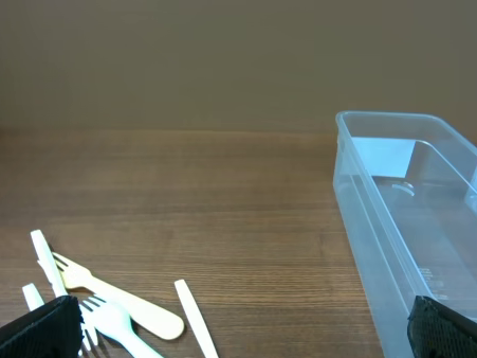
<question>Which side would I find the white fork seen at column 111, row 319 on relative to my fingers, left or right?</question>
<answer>My answer: left.</answer>
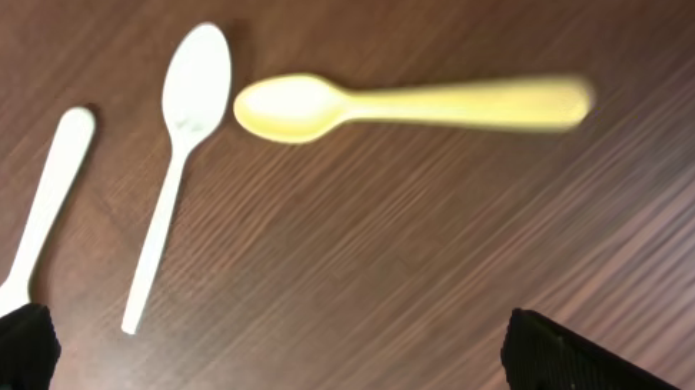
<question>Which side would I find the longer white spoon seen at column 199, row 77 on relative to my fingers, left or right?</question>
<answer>My answer: left.</answer>
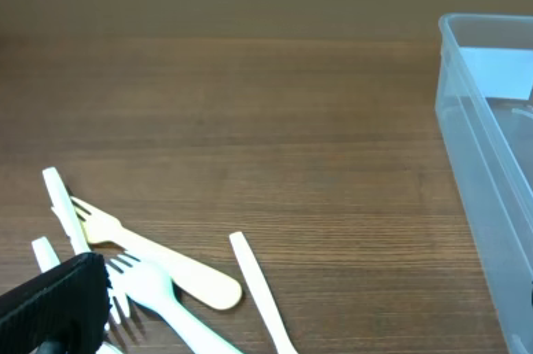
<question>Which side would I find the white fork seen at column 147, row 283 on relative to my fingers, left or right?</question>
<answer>My answer: left.</answer>
